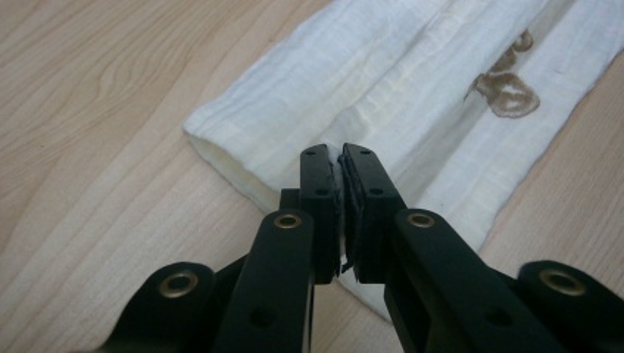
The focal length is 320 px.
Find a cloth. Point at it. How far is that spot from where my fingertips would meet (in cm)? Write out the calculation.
Where the fingertips would meet: pixel (340, 182), depth ~ 11.2 cm
Cloth: pixel (445, 83), depth ~ 16.3 cm
Ahead = object depth - fingertip depth = 16.3 - 11.2 = 5.1 cm
Right of the fingertips ~ 5.8 cm
Down from the fingertips ~ -5.0 cm
Distance = sqrt(ahead**2 + right**2 + down**2) = sqrt(5.1**2 + 5.8**2 + (-5.0)**2) = 9.2 cm
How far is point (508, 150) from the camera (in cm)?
15.6
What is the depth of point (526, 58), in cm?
17.7
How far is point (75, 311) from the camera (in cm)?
12.6
